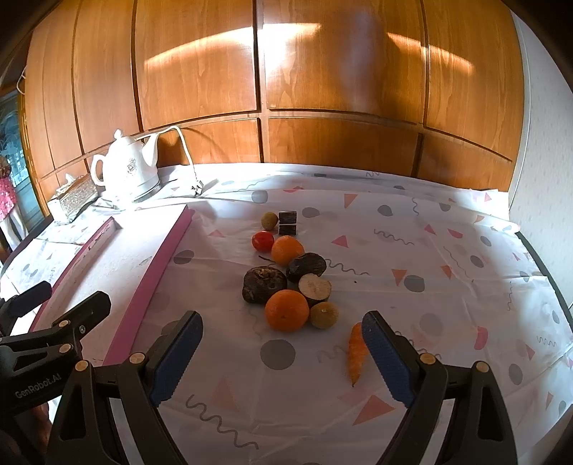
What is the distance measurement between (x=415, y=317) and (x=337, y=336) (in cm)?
9.5

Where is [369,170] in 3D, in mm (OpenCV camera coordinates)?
(214, -195, 486)

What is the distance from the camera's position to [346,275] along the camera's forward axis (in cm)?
25.8

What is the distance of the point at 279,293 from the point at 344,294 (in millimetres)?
83

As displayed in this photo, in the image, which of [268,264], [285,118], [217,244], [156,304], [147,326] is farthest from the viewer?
[285,118]

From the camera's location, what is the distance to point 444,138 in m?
0.382

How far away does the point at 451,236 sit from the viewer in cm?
31.5

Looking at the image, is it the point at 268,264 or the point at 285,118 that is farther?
the point at 285,118

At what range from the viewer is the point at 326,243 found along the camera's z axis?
12.09 inches

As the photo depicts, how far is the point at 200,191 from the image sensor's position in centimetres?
45.0

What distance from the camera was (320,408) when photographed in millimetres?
136

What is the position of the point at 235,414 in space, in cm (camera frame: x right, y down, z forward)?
(-3.5, 12.7, 13.3)

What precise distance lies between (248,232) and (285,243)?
0.091 m

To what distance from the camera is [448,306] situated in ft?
0.671

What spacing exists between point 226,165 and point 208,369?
47.2 centimetres

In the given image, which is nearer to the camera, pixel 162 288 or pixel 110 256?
pixel 162 288

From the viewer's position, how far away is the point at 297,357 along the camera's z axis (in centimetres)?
17.6

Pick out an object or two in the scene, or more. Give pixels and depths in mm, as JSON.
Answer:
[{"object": "red tomato", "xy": [262, 240], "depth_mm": 286}, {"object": "carrot", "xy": [356, 352], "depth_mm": 167}]
